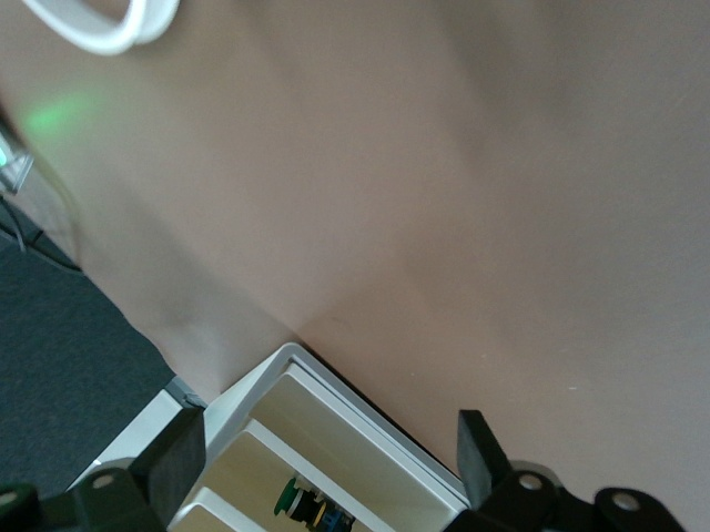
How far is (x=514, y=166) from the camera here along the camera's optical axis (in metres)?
0.200

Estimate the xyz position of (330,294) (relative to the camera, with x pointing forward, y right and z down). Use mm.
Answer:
(350, -23, 19)

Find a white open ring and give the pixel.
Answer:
[101, 22]

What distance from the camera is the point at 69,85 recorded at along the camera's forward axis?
0.345 m

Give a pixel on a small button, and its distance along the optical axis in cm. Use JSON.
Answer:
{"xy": [316, 504], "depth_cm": 43.8}

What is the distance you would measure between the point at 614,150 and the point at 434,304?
0.148 metres

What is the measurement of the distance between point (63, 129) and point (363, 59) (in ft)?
1.105

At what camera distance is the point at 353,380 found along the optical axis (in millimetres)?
432

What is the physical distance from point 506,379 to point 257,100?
0.815 ft

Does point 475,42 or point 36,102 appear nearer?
point 475,42

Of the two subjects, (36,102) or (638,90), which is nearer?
(638,90)

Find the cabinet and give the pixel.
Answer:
(328, 442)

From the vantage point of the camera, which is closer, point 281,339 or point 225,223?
point 225,223

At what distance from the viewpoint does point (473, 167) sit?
21.1 centimetres

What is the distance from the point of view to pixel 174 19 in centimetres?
24.4

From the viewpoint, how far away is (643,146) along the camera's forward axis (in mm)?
168

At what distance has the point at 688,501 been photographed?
29.2 cm

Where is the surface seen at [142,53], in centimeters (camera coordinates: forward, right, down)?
(27.6, -14.0, -14.1)

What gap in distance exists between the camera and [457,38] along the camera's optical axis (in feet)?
0.579

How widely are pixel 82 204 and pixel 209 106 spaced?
0.307 metres
